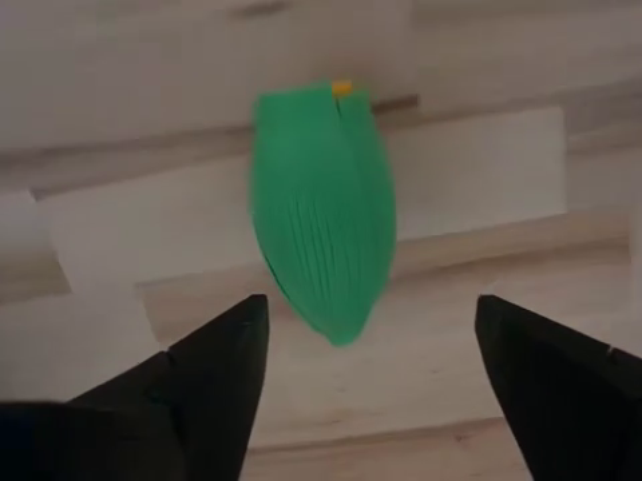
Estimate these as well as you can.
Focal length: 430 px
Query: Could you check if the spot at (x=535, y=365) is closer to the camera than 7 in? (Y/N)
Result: Y
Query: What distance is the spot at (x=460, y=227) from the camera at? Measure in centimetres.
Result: 16.7
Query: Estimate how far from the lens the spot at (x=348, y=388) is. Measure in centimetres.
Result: 19.2
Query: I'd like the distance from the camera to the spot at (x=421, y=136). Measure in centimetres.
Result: 15.8
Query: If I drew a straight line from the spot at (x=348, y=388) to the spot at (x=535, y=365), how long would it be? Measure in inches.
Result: 4.9
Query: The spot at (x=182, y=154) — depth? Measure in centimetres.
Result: 16.4
